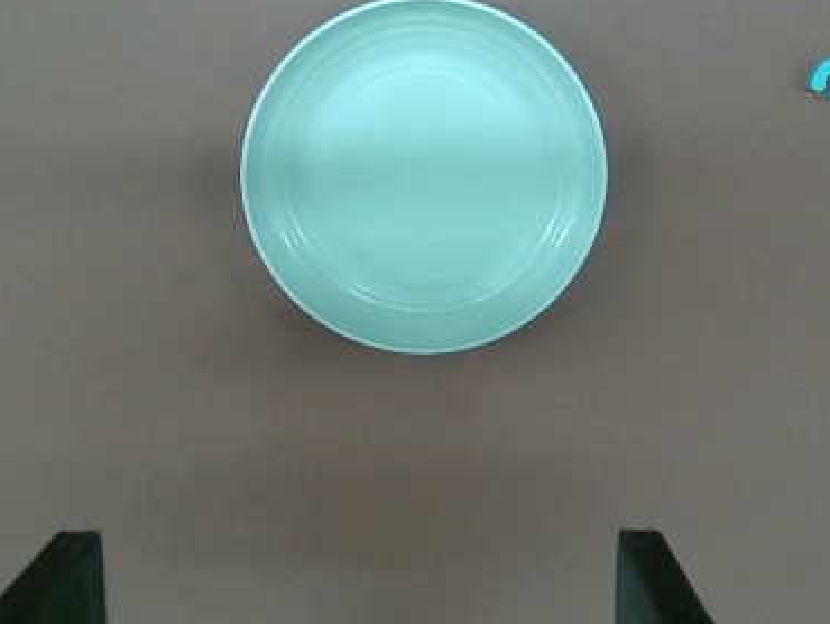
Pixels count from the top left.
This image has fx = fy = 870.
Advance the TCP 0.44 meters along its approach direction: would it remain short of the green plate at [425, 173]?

no

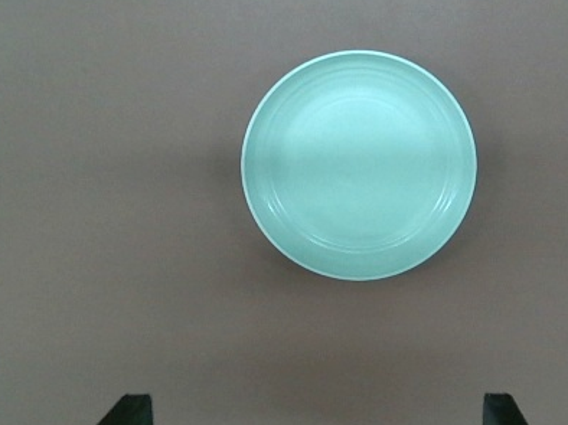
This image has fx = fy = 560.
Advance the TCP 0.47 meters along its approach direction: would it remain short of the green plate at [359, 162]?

no

